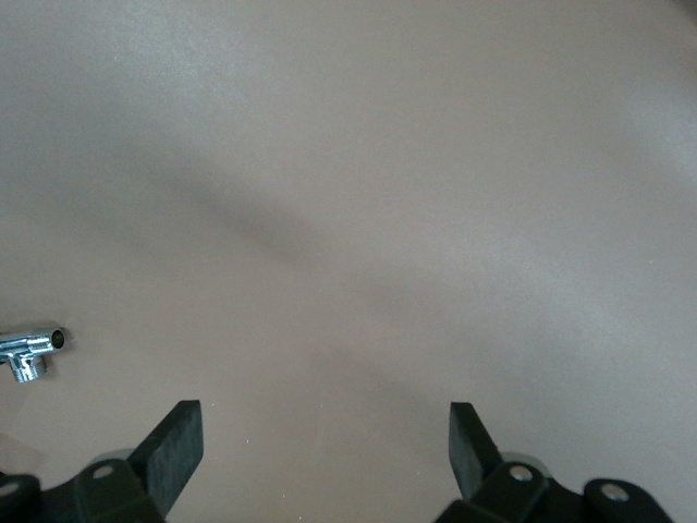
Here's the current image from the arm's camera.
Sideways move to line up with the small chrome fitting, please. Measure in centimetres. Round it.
Left: 23 centimetres.
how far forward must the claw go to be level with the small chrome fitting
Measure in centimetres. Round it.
15 centimetres.
